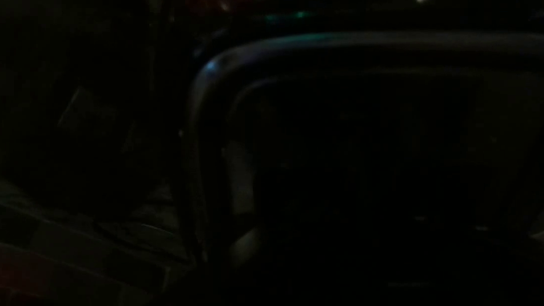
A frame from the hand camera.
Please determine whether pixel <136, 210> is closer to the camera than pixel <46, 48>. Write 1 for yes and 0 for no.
0
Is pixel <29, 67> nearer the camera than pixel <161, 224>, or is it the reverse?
pixel <29, 67>
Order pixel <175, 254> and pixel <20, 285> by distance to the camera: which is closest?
pixel <20, 285>
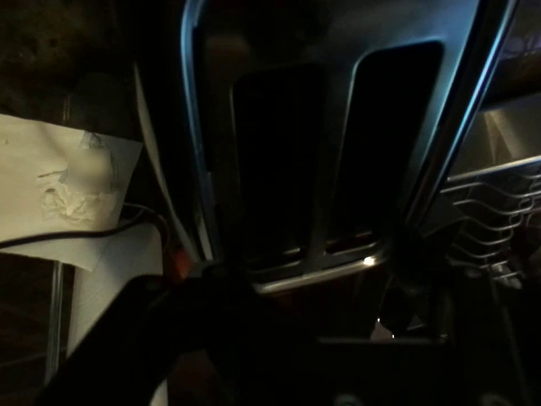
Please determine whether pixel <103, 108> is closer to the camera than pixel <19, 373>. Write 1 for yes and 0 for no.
1
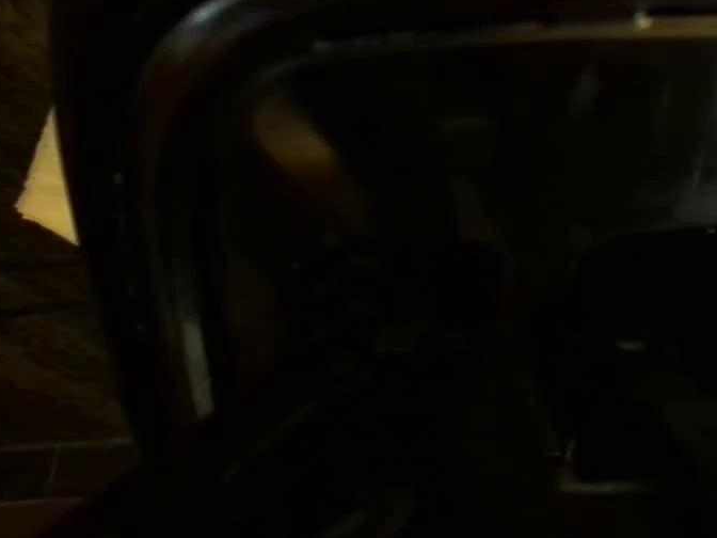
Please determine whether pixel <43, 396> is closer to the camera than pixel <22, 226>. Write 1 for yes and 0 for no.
0
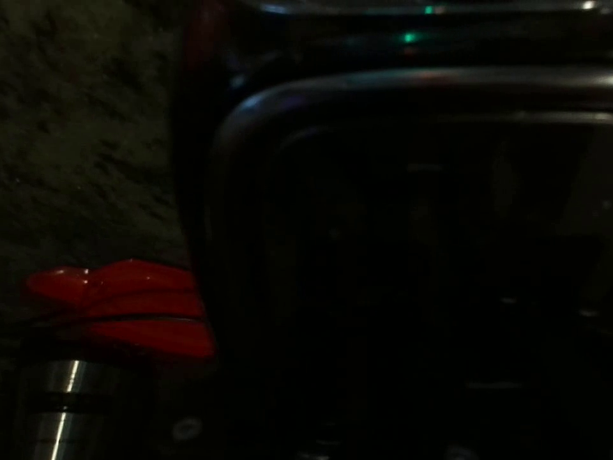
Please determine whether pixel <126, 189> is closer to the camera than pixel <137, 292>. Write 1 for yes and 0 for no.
1
